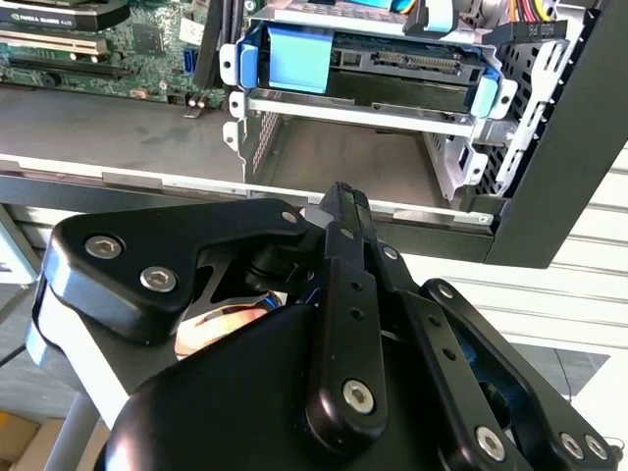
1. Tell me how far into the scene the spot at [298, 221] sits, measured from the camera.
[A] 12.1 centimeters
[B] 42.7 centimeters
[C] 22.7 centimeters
[A]
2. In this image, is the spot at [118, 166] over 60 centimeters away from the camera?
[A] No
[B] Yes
[A]
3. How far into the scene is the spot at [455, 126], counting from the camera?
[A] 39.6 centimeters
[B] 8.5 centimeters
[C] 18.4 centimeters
[C]
